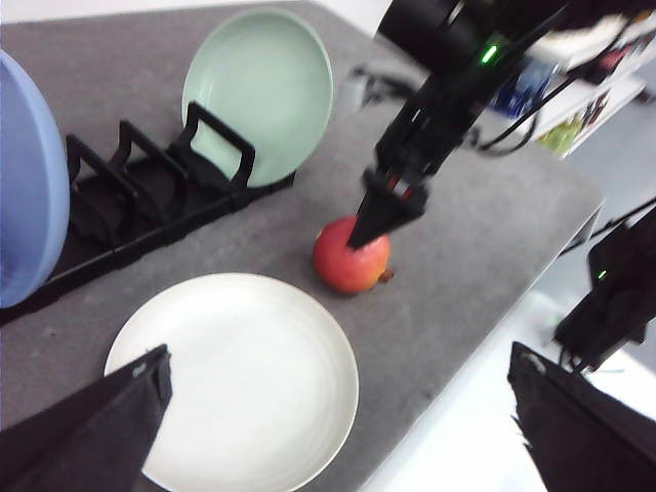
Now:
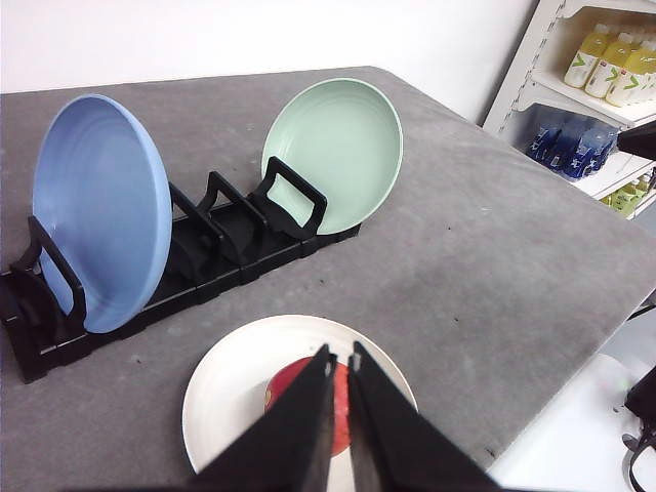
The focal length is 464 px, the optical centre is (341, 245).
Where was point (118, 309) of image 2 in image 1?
[21, 280]
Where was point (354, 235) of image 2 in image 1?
[288, 186]
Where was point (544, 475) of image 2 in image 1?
[478, 411]
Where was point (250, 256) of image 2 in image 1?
[174, 214]
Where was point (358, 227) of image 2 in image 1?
[292, 176]
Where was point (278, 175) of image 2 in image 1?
[201, 123]
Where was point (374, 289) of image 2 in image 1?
[311, 241]
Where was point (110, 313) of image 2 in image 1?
[13, 285]
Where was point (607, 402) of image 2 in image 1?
[537, 337]
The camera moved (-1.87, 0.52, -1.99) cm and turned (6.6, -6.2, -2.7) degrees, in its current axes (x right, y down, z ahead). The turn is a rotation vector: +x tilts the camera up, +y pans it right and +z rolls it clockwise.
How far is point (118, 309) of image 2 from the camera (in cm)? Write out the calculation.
Match in image 1: (21, 280)
Lens distortion: small
With the camera's turn undone = (21, 280) rotated by (-6.6, 6.2, 2.7) degrees = (84, 317)
Parallax in x = 84 - 118 = -34 px
Pixels from centre = 84 - 341 = -257 px
Depth = (focal length × move right - pixels from centre × move ahead) / parallax = (464 × (-1.87) - (-257) × (-1.99)) / (-34) = (-867.68 - 511.43) / (-34) = -1379.11 / (-34) = 40.6 cm
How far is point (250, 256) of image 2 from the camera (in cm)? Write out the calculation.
Match in image 1: (174, 214)
Lens distortion: small
With the camera's turn undone = (174, 214) rotated by (-6.6, 6.2, 2.7) degrees = (229, 261)
Parallax in x = 229 - 250 = -21 px
Pixels from centre = 229 - 341 = -112 px
Depth = (focal length × move right - pixels from centre × move ahead) / parallax = (464 × (-1.87) - (-112) × (-1.99)) / (-21) = (-867.68 - 222.88) / (-21) = -1090.56 / (-21) = 51.9 cm
